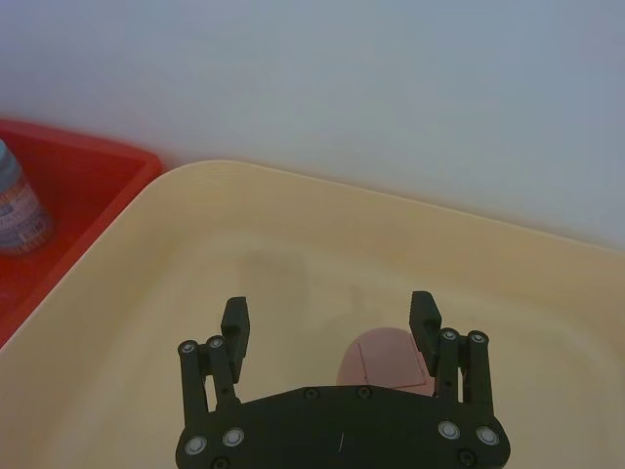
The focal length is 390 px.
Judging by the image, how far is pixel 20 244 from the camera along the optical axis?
29.1cm

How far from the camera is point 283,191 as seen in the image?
0.28 meters

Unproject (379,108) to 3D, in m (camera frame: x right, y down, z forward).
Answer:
(0.040, -0.077, 0.235)

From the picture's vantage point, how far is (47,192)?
33.3 cm

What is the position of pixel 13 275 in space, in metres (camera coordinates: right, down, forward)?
(-0.228, 0.031, 0.287)

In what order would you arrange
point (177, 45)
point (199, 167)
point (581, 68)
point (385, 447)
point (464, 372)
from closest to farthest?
1. point (385, 447)
2. point (464, 372)
3. point (581, 68)
4. point (177, 45)
5. point (199, 167)

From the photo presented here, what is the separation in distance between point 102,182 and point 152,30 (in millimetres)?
134

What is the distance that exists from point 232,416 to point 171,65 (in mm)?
229

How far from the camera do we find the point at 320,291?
29.5cm

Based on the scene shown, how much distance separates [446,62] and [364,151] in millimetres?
76

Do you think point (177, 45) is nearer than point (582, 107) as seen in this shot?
No

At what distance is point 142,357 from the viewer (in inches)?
10.04

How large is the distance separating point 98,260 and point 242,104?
0.440ft

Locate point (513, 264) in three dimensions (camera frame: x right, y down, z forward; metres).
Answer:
(0.135, 0.021, 0.259)

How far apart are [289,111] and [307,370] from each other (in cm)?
17.2

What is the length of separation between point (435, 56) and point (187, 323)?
0.765 feet

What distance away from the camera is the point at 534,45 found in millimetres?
187

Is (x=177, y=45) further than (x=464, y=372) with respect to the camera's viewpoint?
Yes

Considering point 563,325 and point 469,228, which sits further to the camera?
point 563,325

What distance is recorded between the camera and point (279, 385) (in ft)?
0.82

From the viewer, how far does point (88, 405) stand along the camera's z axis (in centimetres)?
22.5

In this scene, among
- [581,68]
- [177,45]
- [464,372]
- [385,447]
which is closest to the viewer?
[385,447]

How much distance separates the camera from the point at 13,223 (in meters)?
0.28
